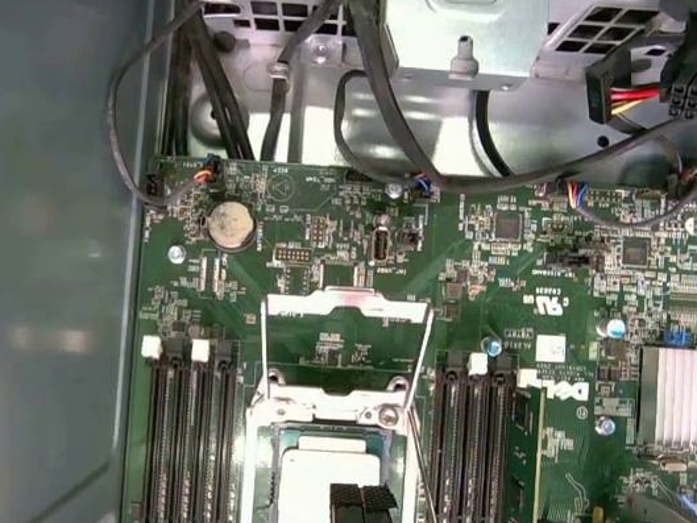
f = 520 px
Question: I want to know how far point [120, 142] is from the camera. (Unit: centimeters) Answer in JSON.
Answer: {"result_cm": 20.7}

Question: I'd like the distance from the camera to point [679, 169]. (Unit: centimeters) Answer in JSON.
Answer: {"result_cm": 24.2}

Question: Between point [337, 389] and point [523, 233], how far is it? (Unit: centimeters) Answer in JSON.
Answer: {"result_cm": 10.8}

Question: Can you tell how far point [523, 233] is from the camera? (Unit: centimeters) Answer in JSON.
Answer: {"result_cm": 23.9}

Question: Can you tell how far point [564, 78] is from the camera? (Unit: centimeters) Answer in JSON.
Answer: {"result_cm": 26.1}

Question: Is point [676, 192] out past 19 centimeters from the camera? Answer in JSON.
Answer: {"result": true}

